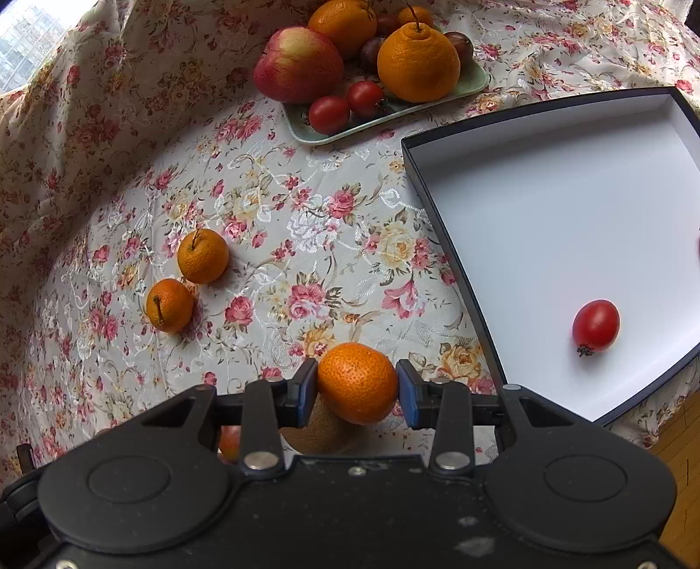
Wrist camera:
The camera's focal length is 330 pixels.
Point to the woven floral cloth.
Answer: <306, 227>
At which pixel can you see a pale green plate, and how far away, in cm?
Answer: <394, 114>, 23.8 cm
